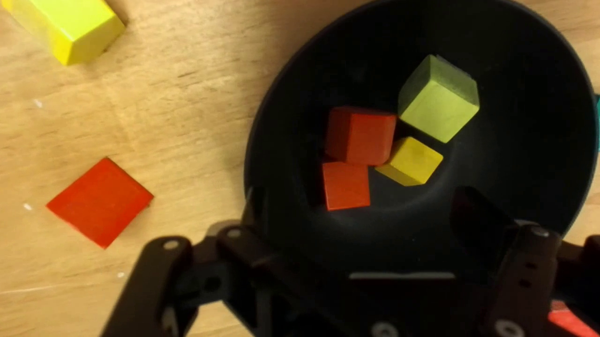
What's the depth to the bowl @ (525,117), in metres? 0.190
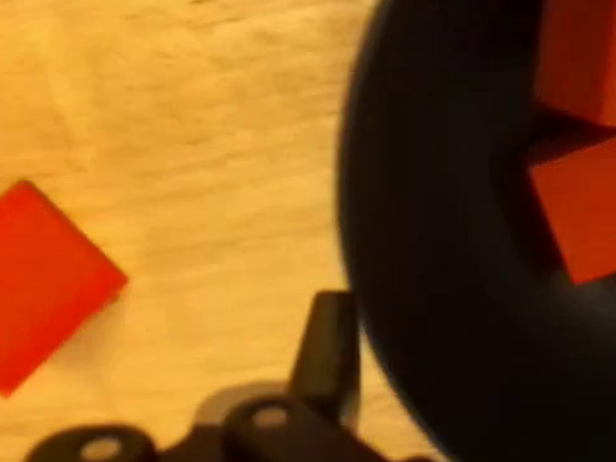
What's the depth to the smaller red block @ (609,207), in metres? 0.198
